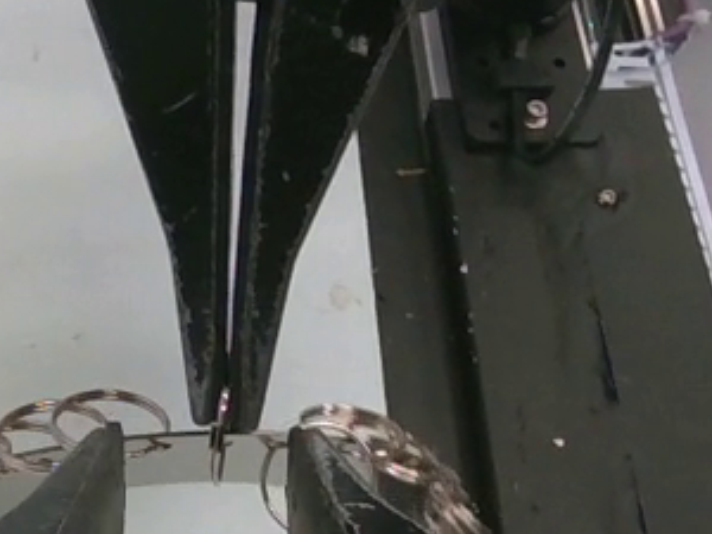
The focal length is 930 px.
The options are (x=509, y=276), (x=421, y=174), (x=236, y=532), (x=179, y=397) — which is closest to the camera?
(x=236, y=532)

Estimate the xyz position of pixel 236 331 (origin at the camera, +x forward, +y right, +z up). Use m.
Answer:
(0.155, -0.020, -0.011)

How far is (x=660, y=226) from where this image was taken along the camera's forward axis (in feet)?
1.567

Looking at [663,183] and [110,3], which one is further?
[663,183]

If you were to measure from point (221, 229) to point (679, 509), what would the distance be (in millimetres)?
323

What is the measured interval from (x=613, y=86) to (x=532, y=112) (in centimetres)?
5.6

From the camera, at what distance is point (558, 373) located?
428 millimetres

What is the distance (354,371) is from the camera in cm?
41.8

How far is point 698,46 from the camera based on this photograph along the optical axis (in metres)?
0.547

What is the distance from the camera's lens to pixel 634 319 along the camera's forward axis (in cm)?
44.9

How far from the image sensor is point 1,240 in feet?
1.377

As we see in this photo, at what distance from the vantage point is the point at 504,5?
1.658 feet

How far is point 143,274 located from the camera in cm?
42.4

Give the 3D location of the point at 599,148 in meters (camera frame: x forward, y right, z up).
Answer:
(0.496, 0.120, 0.059)

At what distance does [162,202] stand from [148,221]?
0.308m

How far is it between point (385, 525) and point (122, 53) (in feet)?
0.234

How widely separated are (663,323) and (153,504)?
24.7 cm

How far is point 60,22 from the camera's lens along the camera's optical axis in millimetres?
490

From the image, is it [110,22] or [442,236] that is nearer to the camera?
[110,22]

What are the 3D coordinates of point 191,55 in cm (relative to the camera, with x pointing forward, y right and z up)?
(12.6, -2.3, 2.8)

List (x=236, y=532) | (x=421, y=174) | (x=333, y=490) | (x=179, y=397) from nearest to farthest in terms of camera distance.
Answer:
(x=333, y=490) < (x=236, y=532) < (x=179, y=397) < (x=421, y=174)

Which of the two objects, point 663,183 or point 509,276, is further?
point 663,183

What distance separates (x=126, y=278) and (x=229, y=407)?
0.271 m
